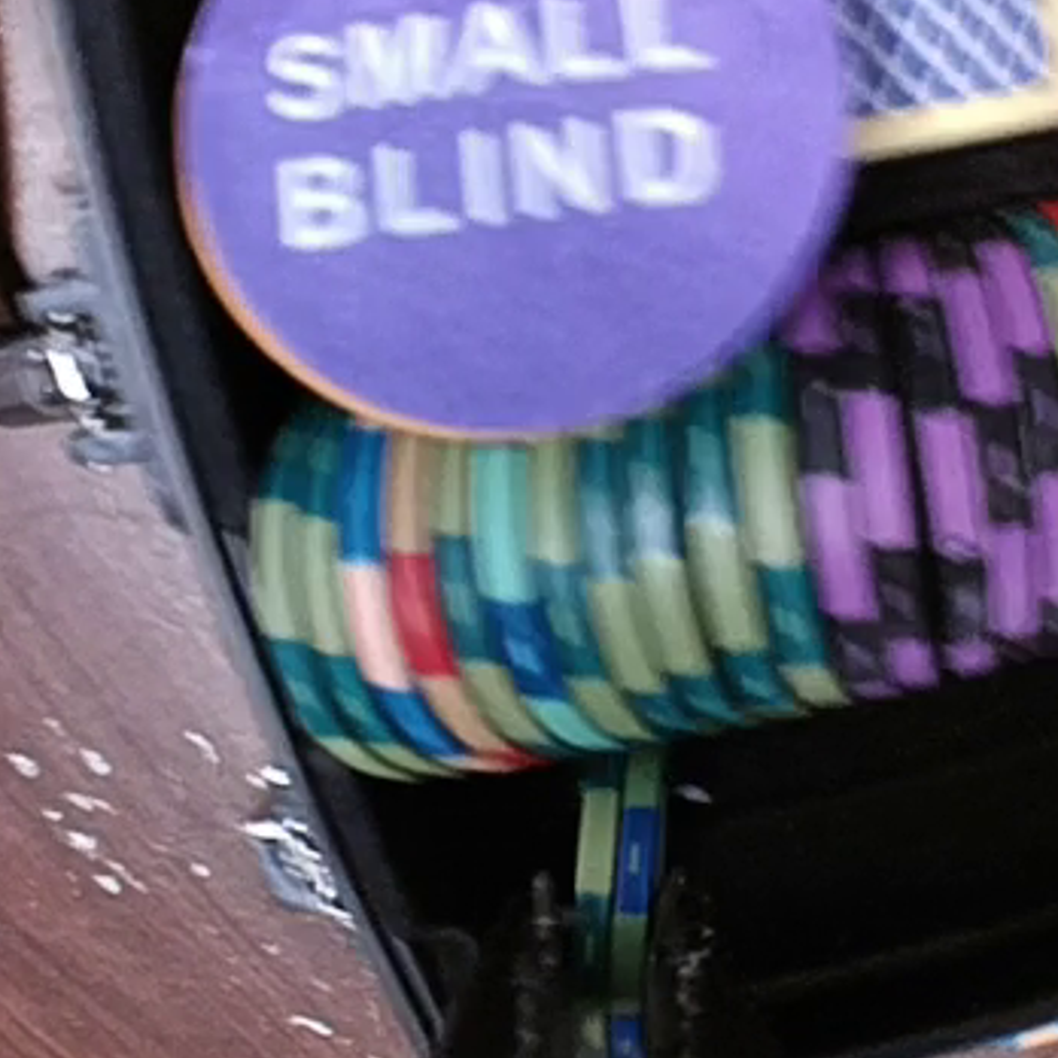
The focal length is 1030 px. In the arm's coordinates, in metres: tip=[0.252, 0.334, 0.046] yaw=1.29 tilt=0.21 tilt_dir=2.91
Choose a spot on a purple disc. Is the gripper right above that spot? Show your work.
Purple disc: pixel (518, 132)
Where the gripper would land: (606, 934)
Error right in the picture ≈ -0.004 m
Error up in the picture ≈ 0.075 m
Picture right, in the arm's axes = (cos(yaw), sin(yaw)) = (cos(1.29), sin(1.29)) = (0.277, 0.961)
Picture up, in the arm's axes = (-sin(yaw), cos(yaw)) = (-0.961, 0.277)
Move = error right · picture right + error up · picture up = -0.004 · (0.277, 0.961) + 0.075 · (-0.961, 0.277) = (-0.073, 0.017) m
Target = tip + move = (0.252, 0.334) + (-0.073, 0.017) = (0.179, 0.351) m
Length of the move = √((-0.073)² + 0.017²) = 0.075 m
Lined up (within 0.02 m)? 0.075 ≥ 0.02, so no
